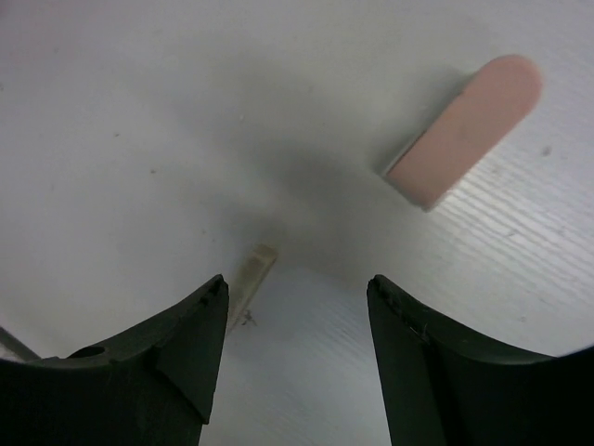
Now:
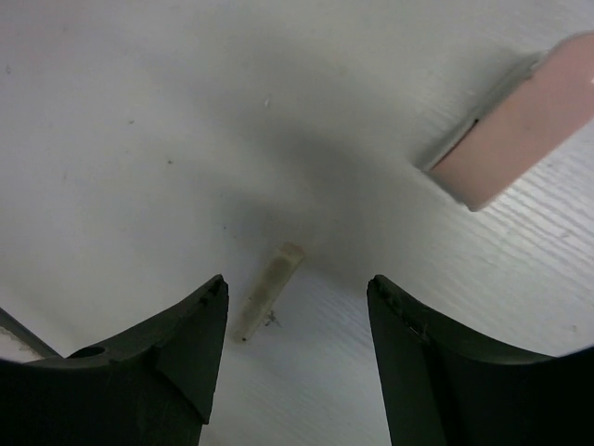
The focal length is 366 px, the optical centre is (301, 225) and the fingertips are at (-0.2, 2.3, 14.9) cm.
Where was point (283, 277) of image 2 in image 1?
[257, 277]
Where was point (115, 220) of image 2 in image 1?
[101, 227]
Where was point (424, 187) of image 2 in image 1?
[382, 190]
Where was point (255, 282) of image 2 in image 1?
[232, 283]
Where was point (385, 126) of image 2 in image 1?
[347, 137]
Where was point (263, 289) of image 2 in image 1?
[238, 289]
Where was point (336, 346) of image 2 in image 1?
[311, 344]
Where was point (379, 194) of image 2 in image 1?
[343, 198]
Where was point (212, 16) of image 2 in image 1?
[194, 39]
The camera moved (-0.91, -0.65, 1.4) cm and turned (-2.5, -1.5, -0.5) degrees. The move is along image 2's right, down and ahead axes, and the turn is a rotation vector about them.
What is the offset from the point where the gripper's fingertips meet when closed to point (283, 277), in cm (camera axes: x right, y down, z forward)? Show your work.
Same point in image 1: (257, 277)
Lens distortion: small
With the camera's turn undone = (257, 277) rotated by (2.5, 1.5, 0.5) degrees = (267, 260)
Parallax in y = 260 - 277 = -17 px
Pixels from centre = 260 - 225 = 35 px
Depth = (focal length * move down - pixels from centre * move ahead) / parallax = (366 * (-0.65) - 35 * 1.4) / (-17) = (-237.9 - 49) / (-17) = -286.9 / (-17) = 16.9 cm
Right of the camera = (x - centre x) * depth / focal length = (283 - 301) * 16.9 / 366 = -0.8 cm
Down from the camera = (y - centre y) * depth / focal length = (277 - 225) * 16.9 / 366 = 2.4 cm
Offset = (right, down, depth) - fingertips = (-0.8, 2.4, 16.9) - (-0.2, 2.3, 14.9) = (-0.6, 0.1, 2.0) cm
Is that point where the fingertips would close? maybe
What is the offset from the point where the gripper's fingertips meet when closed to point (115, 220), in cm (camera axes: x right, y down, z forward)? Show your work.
Same point in image 1: (101, 227)
Lens distortion: small
With the camera's turn undone = (101, 227) rotated by (2.5, 1.5, 0.5) degrees = (113, 209)
Parallax in y = 209 - 220 = -11 px
Pixels from centre = 209 - 225 = -16 px
Depth = (focal length * move down - pixels from centre * move ahead) / parallax = (366 * (-0.65) - (-16) * 1.4) / (-11) = (-237.9 - (-22.4)) / (-11) = -215.5 / (-11) = 19.6 cm
Right of the camera = (x - centre x) * depth / focal length = (115 - 301) * 19.6 / 366 = -10.0 cm
Down from the camera = (y - centre y) * depth / focal length = (220 - 225) * 19.6 / 366 = -0.3 cm
Offset = (right, down, depth) - fingertips = (-10.0, -0.3, 19.6) - (-0.2, 2.3, 14.9) = (-9.8, -2.6, 4.7) cm
Is that point where the fingertips would close? no
